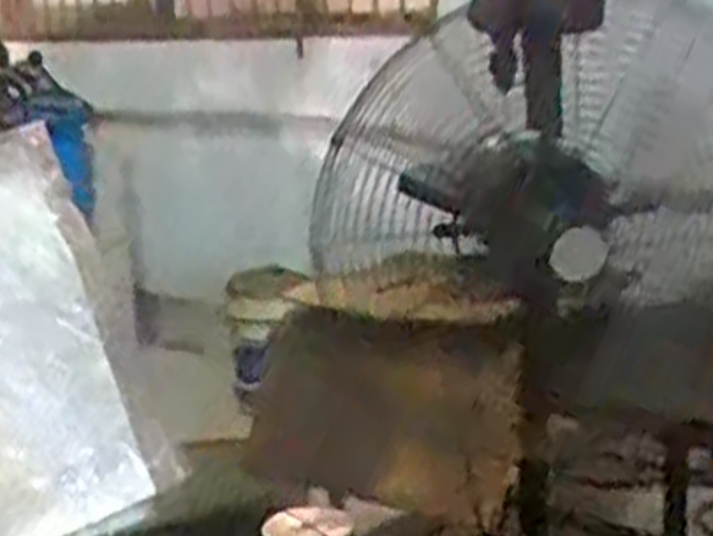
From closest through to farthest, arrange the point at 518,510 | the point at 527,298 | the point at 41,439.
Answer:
the point at 41,439 < the point at 527,298 < the point at 518,510

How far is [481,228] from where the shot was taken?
64.88 inches

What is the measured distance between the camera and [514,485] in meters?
1.873

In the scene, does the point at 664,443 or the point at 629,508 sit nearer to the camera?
the point at 664,443

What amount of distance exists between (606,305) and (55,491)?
0.907 m

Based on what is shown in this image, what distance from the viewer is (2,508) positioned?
0.878 metres

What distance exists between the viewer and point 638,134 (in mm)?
1884

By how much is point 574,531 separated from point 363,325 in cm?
58.1

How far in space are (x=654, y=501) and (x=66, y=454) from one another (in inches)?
61.02

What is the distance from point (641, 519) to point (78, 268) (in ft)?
5.302

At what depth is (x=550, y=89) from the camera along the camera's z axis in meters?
2.499

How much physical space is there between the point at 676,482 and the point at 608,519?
234mm

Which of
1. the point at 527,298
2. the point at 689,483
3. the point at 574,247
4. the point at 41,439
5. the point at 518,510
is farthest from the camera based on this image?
the point at 689,483

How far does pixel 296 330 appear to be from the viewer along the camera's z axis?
7.421 ft

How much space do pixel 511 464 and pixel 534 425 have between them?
11.1 cm

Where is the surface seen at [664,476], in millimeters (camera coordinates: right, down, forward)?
(504, 343, 2122)

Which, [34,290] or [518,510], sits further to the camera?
[518,510]

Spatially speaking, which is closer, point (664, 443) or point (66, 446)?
point (66, 446)

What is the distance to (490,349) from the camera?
1.910m

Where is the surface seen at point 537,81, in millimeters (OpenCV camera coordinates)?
(355, -365, 2544)

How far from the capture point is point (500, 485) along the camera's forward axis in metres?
1.873

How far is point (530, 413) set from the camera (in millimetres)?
1735

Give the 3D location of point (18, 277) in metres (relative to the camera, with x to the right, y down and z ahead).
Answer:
(-0.247, 0.007, 0.918)
